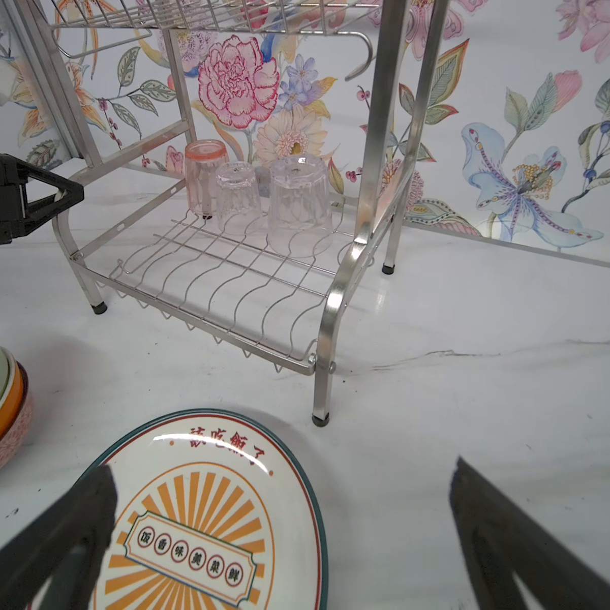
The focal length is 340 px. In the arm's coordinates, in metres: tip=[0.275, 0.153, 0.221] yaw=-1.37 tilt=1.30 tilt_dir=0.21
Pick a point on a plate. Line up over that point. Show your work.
Plate: at (206, 527)
Where the gripper would land: (288, 608)
Gap right in the image ≈ -0.061 m
Gap up in the image ≈ 0.042 m
Image right, in the arm's axes = (cos(yaw), sin(yaw)) = (cos(-1.37), sin(-1.37)) = (0.199, -0.980)
Image up, in the arm's axes = (-sin(yaw), cos(yaw)) = (0.980, 0.199)
Move = gap right · image right + gap up · image up = -0.061 · (0.199, -0.980) + 0.042 · (0.980, 0.199) = (0.029, 0.068) m
Target = tip + move = (0.275, 0.153) + (0.029, 0.068) = (0.304, 0.221) m
Distance to move = √(0.029² + 0.068²) = 0.074 m
Already lined up (within 0.02 m)? 0.074 ≥ 0.02, so no
